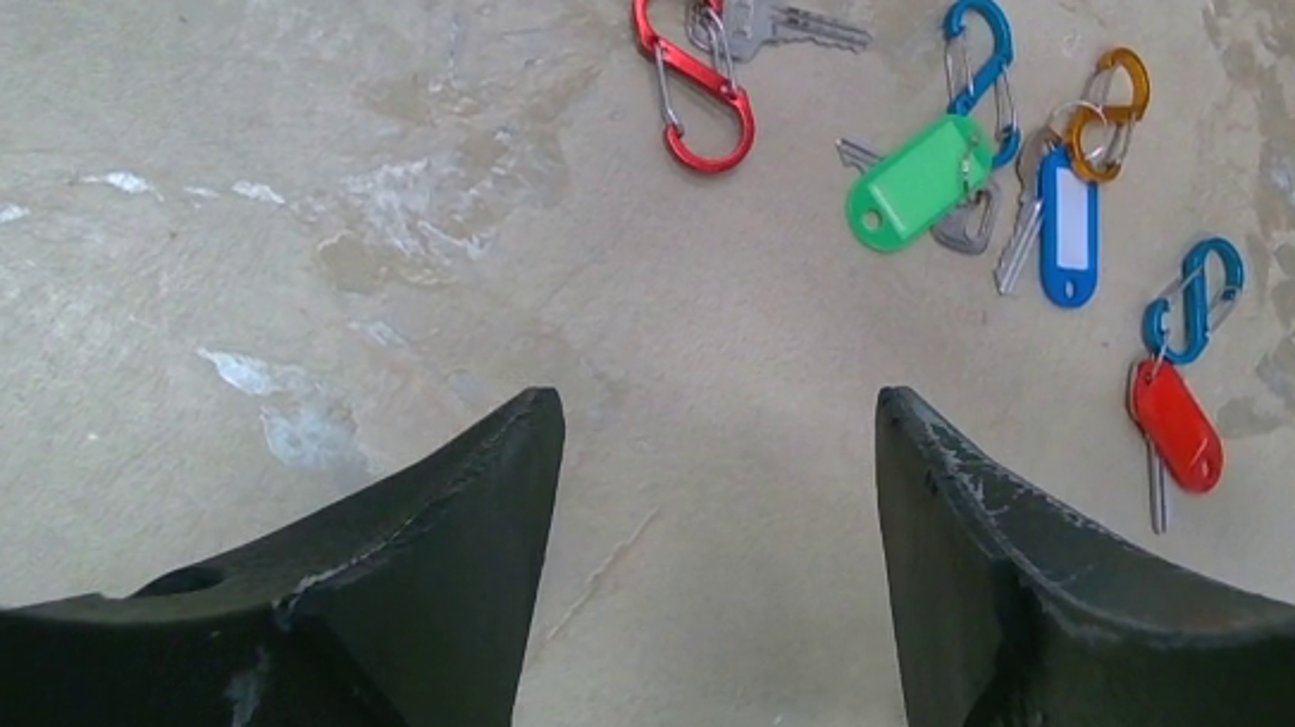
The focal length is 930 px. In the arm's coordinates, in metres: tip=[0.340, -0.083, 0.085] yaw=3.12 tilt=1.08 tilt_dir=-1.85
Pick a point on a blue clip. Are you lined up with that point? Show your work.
Blue clip: at (1193, 272)
Where the gripper would land if it went straight down: (593, 417)
Offset right in the image ≈ 0.192 m
Offset up in the image ≈ 0.046 m
Image right, in the arm's axes = (cos(yaw), sin(yaw)) = (cos(3.12), sin(3.12)) = (-1.000, 0.022)
Image up, in the arm's axes = (-sin(yaw), cos(yaw)) = (-0.022, -1.000)
Move = offset right * image right + offset up * image up = 0.192 * (-1.000, 0.022) + 0.046 * (-0.022, -1.000) = (-0.193, -0.042) m
Goal = tip + move = (0.340, -0.083) + (-0.193, -0.042) = (0.147, -0.125) m
Length of the move = sqrt((-0.193)^2 + (-0.042)^2) = 0.198 m
Lined up (within 0.02 m)? 0.198 >= 0.02, so no
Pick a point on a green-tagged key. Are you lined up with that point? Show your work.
Green-tagged key: at (938, 165)
Where the gripper would land if it went straight down: (593, 417)
Offset right in the image ≈ 0.091 m
Offset up in the image ≈ 0.068 m
Image right, in the arm's axes = (cos(yaw), sin(yaw)) = (cos(3.12), sin(3.12)) = (-1.000, 0.022)
Image up, in the arm's axes = (-sin(yaw), cos(yaw)) = (-0.022, -1.000)
Move = offset right * image right + offset up * image up = 0.091 * (-1.000, 0.022) + 0.068 * (-0.022, -1.000) = (-0.092, -0.066) m
Goal = tip + move = (0.340, -0.083) + (-0.092, -0.066) = (0.248, -0.149) m
Length of the move = sqrt((-0.092)^2 + (-0.066)^2) = 0.113 m
Lined up (within 0.02 m)? 0.113 >= 0.02, so no
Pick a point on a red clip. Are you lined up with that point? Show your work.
Red clip: at (668, 56)
Where the gripper would land if it went straight down: (593, 417)
Offset right in the image ≈ 0.013 m
Offset up in the image ≈ 0.085 m
Image right, in the arm's axes = (cos(yaw), sin(yaw)) = (cos(3.12), sin(3.12)) = (-1.000, 0.022)
Image up, in the arm's axes = (-sin(yaw), cos(yaw)) = (-0.022, -1.000)
Move = offset right * image right + offset up * image up = 0.013 * (-1.000, 0.022) + 0.085 * (-0.022, -1.000) = (-0.015, -0.085) m
Goal = tip + move = (0.340, -0.083) + (-0.015, -0.085) = (0.325, -0.168) m
Length of the move = sqrt((-0.015)^2 + (-0.085)^2) = 0.086 m
Lined up (within 0.02 m)? 0.086 >= 0.02, so no
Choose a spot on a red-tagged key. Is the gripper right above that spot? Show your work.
Red-tagged key: at (1167, 413)
Where the gripper would land if it went straight down: (593, 417)
Offset right in the image ≈ 0.177 m
Offset up in the image ≈ 0.002 m
Image right, in the arm's axes = (cos(yaw), sin(yaw)) = (cos(3.12), sin(3.12)) = (-1.000, 0.022)
Image up, in the arm's axes = (-sin(yaw), cos(yaw)) = (-0.022, -1.000)
Move = offset right * image right + offset up * image up = 0.177 * (-1.000, 0.022) + 0.002 * (-0.022, -1.000) = (-0.177, 0.002) m
Goal = tip + move = (0.340, -0.083) + (-0.177, 0.002) = (0.163, -0.081) m
Length of the move = sqrt((-0.177)^2 + 0.002^2) = 0.177 m
Lined up (within 0.02 m)? 0.177 >= 0.02, so no
